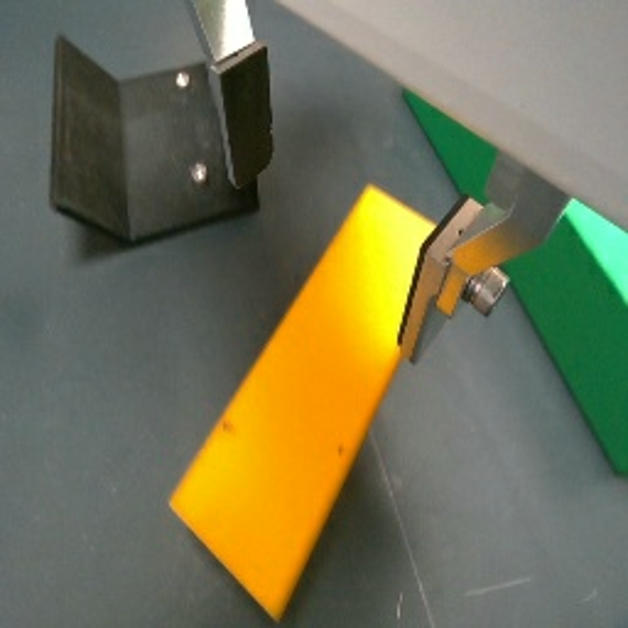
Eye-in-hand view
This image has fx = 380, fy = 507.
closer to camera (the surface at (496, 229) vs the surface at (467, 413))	The surface at (496, 229)
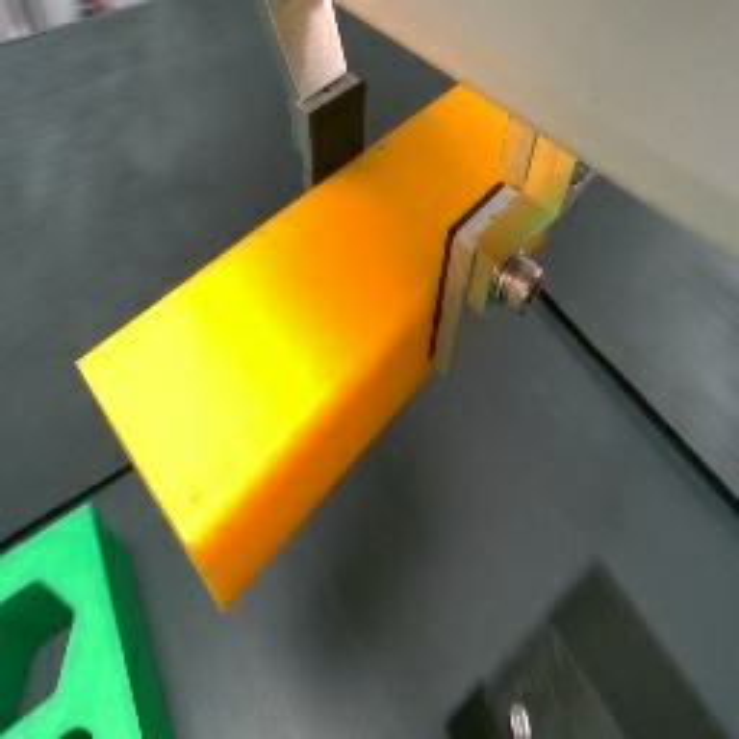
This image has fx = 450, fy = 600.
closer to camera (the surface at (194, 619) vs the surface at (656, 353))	The surface at (194, 619)
